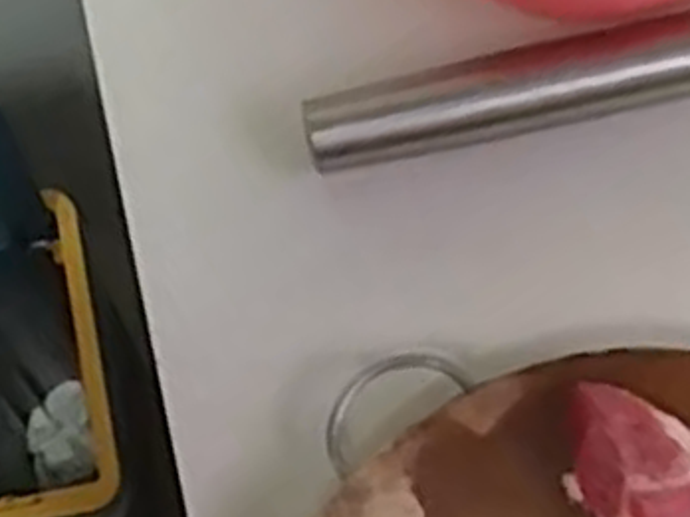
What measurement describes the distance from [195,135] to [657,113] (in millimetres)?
202

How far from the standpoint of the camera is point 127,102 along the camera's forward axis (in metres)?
0.59

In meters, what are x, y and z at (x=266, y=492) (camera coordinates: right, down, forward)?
(-0.032, 0.095, 0.527)

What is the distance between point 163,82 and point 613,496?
27.5cm

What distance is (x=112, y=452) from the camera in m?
0.97

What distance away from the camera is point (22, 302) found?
4.937 ft

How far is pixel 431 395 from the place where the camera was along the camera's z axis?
0.52 metres

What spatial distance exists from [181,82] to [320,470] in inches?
7.40

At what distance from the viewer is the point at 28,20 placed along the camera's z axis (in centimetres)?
103.7

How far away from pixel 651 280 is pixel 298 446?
0.535ft

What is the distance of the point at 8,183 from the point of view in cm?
95.1

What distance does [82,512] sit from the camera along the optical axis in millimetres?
961

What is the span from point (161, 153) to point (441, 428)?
0.607 ft

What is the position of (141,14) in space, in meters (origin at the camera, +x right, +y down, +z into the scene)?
(-0.091, -0.110, 0.600)

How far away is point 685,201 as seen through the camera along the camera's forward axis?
21.65 inches

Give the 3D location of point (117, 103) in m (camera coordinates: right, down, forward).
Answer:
(-0.100, -0.068, 0.586)

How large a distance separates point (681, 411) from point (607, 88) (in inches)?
5.86

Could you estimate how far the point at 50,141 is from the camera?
3.573ft
